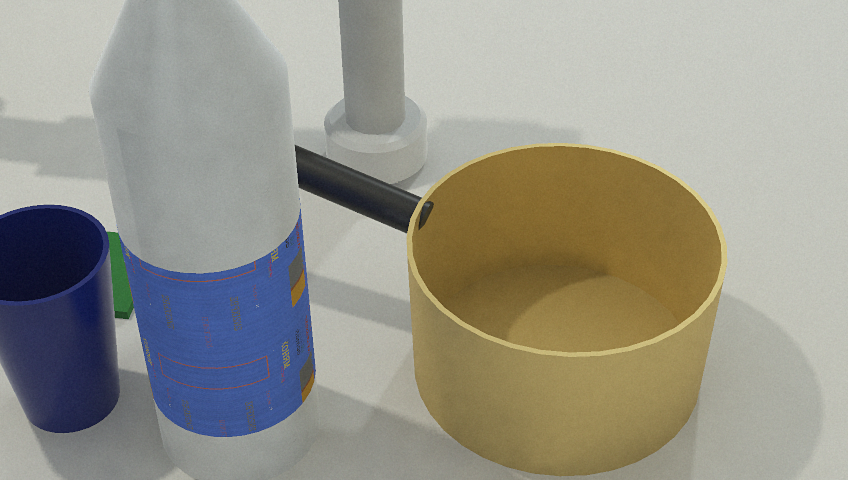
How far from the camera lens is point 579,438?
72.2 centimetres

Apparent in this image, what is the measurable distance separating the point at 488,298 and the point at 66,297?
0.857 ft

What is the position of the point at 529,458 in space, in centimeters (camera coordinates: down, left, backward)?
(11.6, -5.6, -73.7)

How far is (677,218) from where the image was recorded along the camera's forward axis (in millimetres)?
790

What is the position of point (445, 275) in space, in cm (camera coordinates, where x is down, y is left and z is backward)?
(2.1, -1.3, -82.5)

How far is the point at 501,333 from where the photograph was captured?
81.8cm

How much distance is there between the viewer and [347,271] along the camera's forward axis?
0.865 m

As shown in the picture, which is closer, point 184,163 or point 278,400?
point 184,163

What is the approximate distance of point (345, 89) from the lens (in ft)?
2.958

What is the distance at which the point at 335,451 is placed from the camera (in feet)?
2.487

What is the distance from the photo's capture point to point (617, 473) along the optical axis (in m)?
0.745

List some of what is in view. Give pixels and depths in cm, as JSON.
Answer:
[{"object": "pot", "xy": [551, 287], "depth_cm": 84.6}]

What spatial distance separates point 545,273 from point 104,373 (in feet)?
0.894

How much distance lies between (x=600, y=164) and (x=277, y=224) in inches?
9.35

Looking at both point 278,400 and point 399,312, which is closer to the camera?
point 278,400

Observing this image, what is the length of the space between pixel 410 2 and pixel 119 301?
38.2 cm

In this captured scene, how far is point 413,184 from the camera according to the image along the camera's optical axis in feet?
3.044

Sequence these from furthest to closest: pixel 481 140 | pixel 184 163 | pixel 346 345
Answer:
1. pixel 481 140
2. pixel 346 345
3. pixel 184 163
